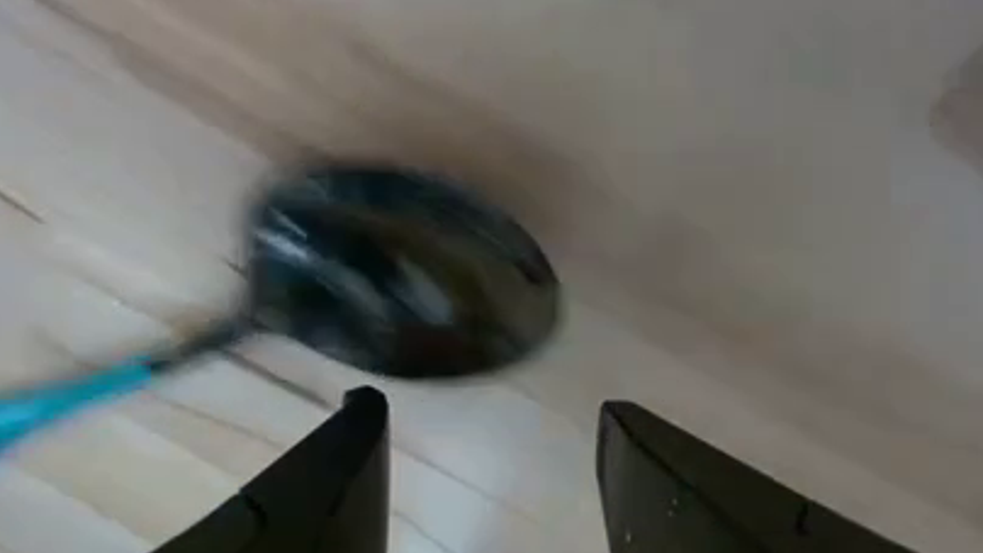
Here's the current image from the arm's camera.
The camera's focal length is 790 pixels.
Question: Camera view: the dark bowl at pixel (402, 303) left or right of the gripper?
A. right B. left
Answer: B

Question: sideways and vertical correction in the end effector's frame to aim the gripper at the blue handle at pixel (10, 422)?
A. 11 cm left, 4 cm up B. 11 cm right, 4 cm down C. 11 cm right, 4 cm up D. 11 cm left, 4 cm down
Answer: D

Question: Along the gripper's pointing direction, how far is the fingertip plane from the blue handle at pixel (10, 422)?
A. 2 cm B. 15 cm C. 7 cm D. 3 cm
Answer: C

